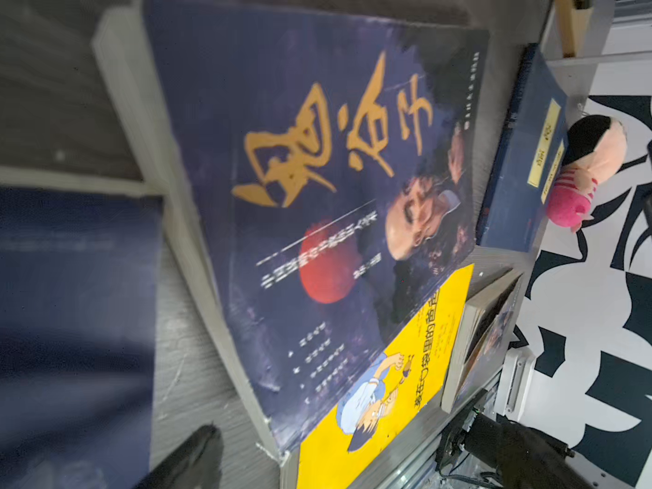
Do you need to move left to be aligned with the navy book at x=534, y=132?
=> No.
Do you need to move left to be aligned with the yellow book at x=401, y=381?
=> No.
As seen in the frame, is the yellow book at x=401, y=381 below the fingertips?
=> No.
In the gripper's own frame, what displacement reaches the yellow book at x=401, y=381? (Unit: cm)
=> Right: 3.8 centimeters; down: 10.5 centimeters; forward: 12.7 centimeters.
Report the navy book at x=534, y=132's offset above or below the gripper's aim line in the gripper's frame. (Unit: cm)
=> Up: 5.7 centimeters.
